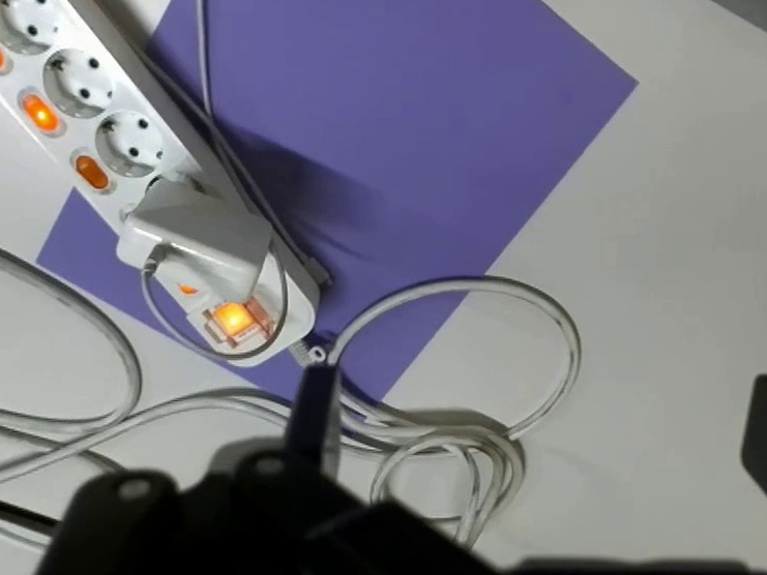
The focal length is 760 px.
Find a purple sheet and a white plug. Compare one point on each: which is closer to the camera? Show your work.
Purple sheet: pixel (417, 99), depth ≈ 47.4 cm
White plug: pixel (192, 239), depth ≈ 39.5 cm
Comparison: 39.5 < 47.4
Answer: white plug
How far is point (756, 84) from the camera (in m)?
0.475
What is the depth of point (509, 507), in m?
0.627
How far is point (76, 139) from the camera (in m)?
0.447
